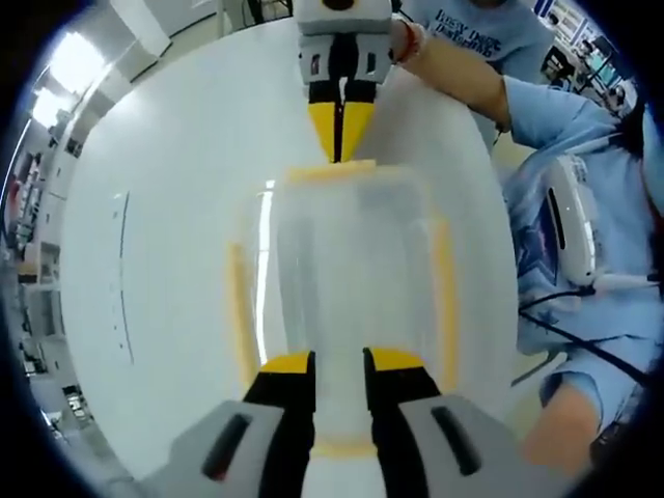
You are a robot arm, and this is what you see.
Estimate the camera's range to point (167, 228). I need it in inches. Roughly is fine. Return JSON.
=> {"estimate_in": 9}
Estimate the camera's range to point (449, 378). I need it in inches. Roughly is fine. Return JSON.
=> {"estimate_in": 7}
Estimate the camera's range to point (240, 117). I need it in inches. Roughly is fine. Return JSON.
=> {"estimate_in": 10}
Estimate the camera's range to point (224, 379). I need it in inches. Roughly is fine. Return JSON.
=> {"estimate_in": 8}
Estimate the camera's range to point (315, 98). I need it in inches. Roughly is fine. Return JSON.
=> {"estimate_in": 5}
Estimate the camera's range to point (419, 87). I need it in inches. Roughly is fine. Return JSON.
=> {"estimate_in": 9}
